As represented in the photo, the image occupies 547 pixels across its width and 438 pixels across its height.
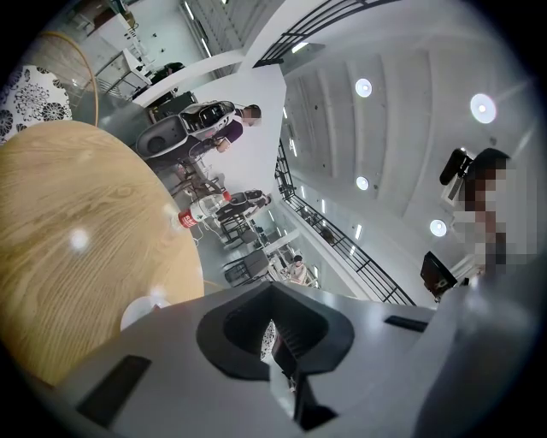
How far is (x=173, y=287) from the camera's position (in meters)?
0.24

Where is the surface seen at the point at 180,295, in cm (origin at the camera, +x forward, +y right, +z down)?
(24.8, -22.1, 18.9)

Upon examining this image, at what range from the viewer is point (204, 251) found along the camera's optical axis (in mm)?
1962

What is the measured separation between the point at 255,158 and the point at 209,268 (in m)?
3.10

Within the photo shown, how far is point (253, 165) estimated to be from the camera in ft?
11.98

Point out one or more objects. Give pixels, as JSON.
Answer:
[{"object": "plate", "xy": [141, 309]}, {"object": "table", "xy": [77, 239]}]

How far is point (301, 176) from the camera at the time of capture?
6.43 m

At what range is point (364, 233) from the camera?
4475 millimetres

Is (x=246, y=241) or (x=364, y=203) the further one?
(x=364, y=203)

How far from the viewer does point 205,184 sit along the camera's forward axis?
6.664 ft

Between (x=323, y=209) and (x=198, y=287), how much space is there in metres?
6.24

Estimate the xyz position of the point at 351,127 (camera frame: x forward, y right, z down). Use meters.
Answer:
(3.602, 2.846, -3.220)

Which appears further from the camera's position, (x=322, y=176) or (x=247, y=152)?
(x=322, y=176)

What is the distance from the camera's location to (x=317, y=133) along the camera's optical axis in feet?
16.10

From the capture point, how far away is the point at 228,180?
3.53 metres

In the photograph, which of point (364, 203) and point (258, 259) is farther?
point (364, 203)

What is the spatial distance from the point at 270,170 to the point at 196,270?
4.10m

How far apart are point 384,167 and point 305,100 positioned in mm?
4110
